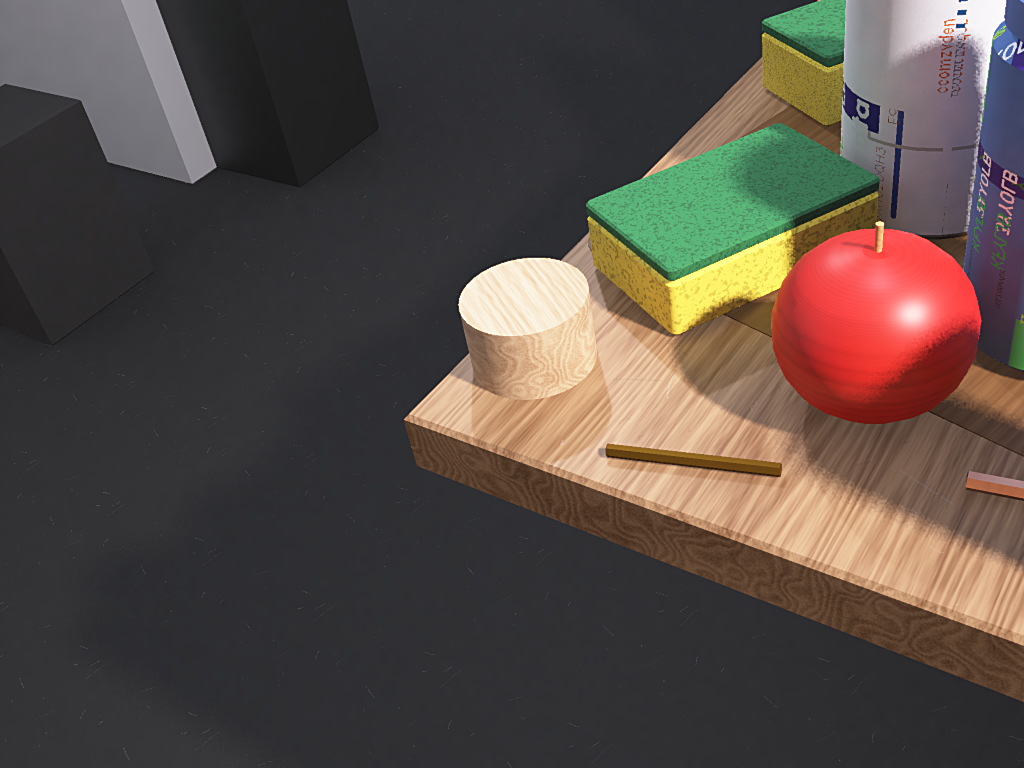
farther from camera: the surface at (x=845, y=331) or the surface at (x=444, y=569)?
The surface at (x=444, y=569).
farther from camera: the cylinder at pixel (x=529, y=328) or the surface at (x=468, y=270)?
The surface at (x=468, y=270).
Give me the depth of the sponge at pixel (x=726, y=223). I need it in cm.
44.0 centimeters.
how far the cylinder at pixel (x=529, y=328) from the sponge at pixel (x=726, y=223)
I need it in cm.
9.4 centimeters.
What's the camera's distance to the surface at (x=907, y=40)? I need it in cm.
41.3 centimeters.
how far between the surface at (x=847, y=77) and the surface at (x=468, y=270)
I need it in cm.
123.2 centimeters.
Tell me how far into the scene the surface at (x=941, y=236) sits, measured from the camera. I need it in cm.
46.0 centimeters.
What's the range from the camera to the surface at (x=847, y=77)? I need it in cm.
45.2 centimeters.
